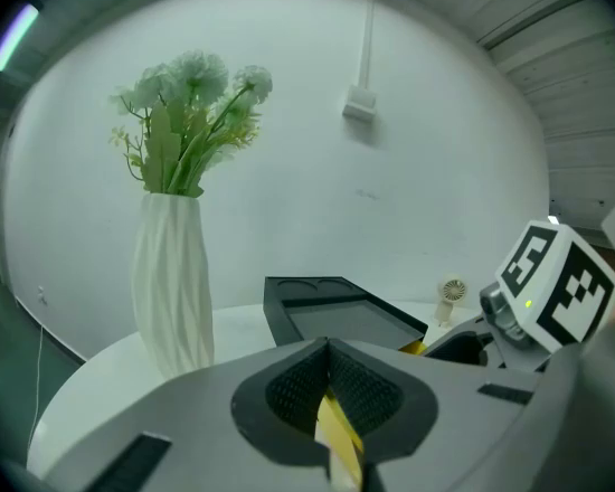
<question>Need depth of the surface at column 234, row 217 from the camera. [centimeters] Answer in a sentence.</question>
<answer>From where the picture was taken, the surface at column 234, row 217 is about 43.2 cm away.</answer>
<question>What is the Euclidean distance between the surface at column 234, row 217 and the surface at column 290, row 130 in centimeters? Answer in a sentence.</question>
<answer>The distance separating the surface at column 234, row 217 and the surface at column 290, row 130 is roughly 28.0 cm.</answer>
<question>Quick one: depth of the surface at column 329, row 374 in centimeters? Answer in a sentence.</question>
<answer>Along the camera's viewing axis, the surface at column 329, row 374 is 9.3 cm out.</answer>
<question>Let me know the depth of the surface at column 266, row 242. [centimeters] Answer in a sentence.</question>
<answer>The distance between the lens and the surface at column 266, row 242 is 44.7 cm.</answer>
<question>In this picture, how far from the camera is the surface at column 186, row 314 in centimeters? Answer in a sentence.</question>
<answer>Looking through the camera, the surface at column 186, row 314 is about 12.6 cm away.</answer>
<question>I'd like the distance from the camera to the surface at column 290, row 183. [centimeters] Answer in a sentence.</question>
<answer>The distance from the camera to the surface at column 290, row 183 is 43.6 cm.</answer>
